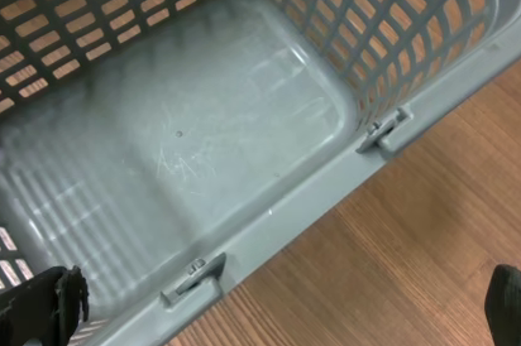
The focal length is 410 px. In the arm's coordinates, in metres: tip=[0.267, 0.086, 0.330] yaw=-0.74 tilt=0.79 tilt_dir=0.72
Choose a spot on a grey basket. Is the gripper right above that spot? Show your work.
Grey basket: pixel (157, 149)
Where the gripper would land: (242, 285)
Offset right in the image ≈ -0.094 m
Offset up in the image ≈ 0.132 m
Image right, in the arm's axes = (cos(yaw), sin(yaw)) = (cos(-0.74), sin(-0.74)) = (0.738, -0.674)
Image up, in the arm's axes = (-sin(yaw), cos(yaw)) = (0.674, 0.738)
Move = offset right × image right + offset up × image up = -0.094 × (0.738, -0.674) + 0.132 × (0.674, 0.738) = (0.020, 0.161) m
Target = tip + move = (0.267, 0.086) + (0.020, 0.161) = (0.287, 0.247) m
Distance to move = √(0.020² + 0.161²) = 0.162 m
Lined up (within 0.02 m)? 0.162 ≥ 0.02, so no
